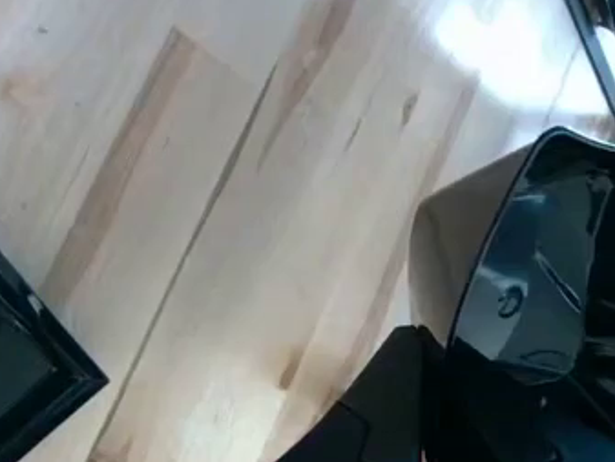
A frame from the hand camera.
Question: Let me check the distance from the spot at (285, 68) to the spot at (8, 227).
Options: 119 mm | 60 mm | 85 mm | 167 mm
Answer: 119 mm

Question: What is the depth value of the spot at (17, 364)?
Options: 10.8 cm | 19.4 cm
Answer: 19.4 cm

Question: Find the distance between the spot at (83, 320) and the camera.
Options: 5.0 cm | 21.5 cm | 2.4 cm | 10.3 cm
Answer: 21.5 cm

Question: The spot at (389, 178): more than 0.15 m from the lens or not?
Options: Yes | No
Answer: Yes

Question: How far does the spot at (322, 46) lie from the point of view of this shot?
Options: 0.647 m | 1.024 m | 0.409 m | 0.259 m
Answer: 0.259 m

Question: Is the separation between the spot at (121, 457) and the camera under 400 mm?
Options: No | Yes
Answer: Yes

